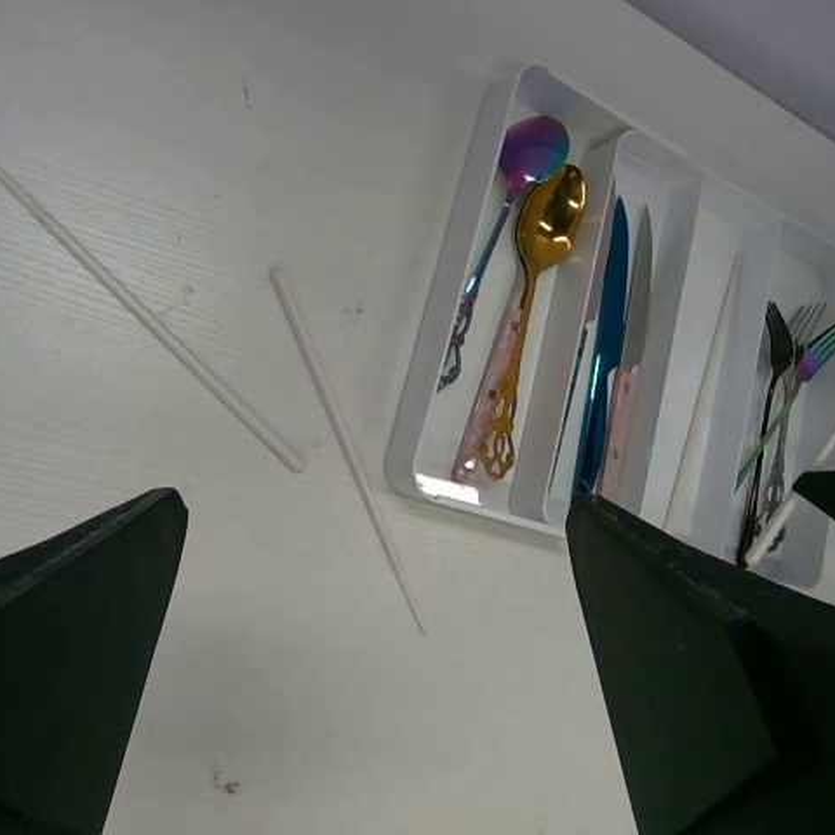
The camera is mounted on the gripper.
Gripper's leading side when heading for the silver knife at (642, 261), camera view: right or left?
Right
To drag the silver knife at (642, 261) toward the middle of the image, which side of it do you hold, left or right?
Left
